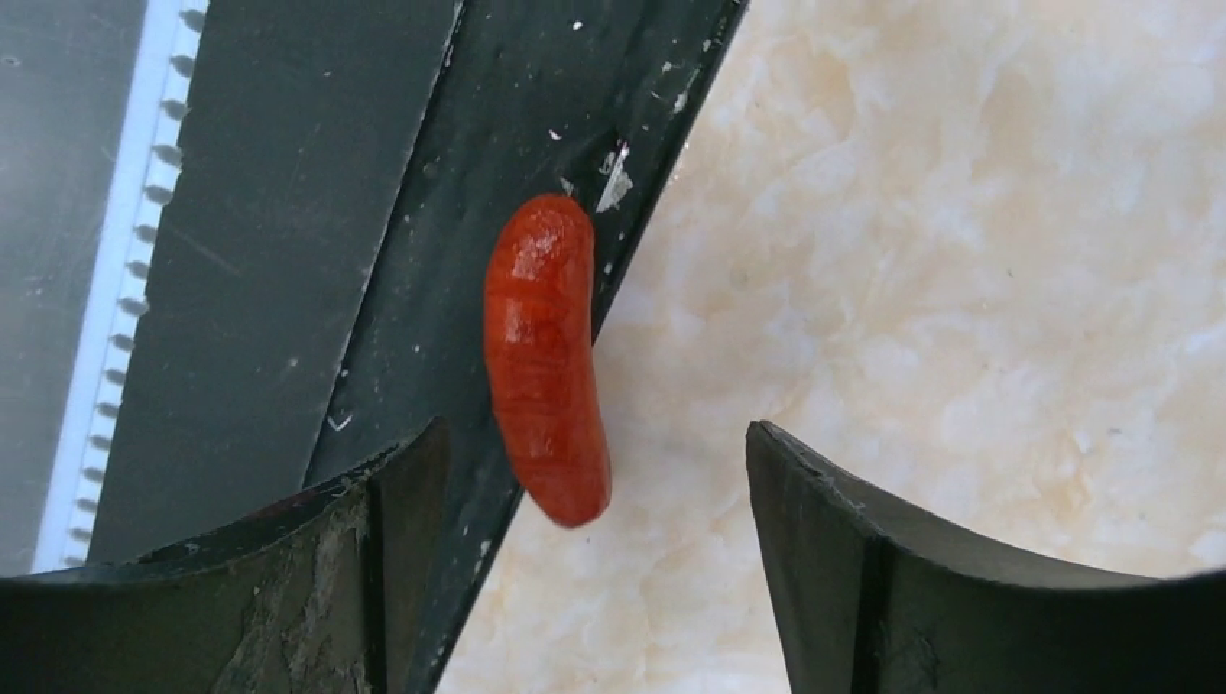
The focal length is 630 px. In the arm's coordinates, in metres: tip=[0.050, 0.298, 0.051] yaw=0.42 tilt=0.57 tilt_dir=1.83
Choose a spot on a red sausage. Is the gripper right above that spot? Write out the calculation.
Red sausage: pixel (542, 263)
Spot straight below the gripper: (590, 407)
Offset right in the image ≈ -0.012 m
Offset up in the image ≈ 0.038 m
Image right, in the arm's axes = (cos(yaw), sin(yaw)) = (cos(0.42), sin(0.42)) = (0.913, 0.408)
Image up, in the arm's axes = (-sin(yaw), cos(yaw)) = (-0.408, 0.913)
Move = offset right × image right + offset up × image up = -0.012 × (0.913, 0.408) + 0.038 × (-0.408, 0.913) = (-0.026, 0.030) m
Goal = tip + move = (0.050, 0.298) + (-0.026, 0.030) = (0.024, 0.328) m
Length of the move = √((-0.026)² + 0.030²) = 0.040 m
Lined up (within 0.02 m)? 0.040 ≥ 0.02, so no
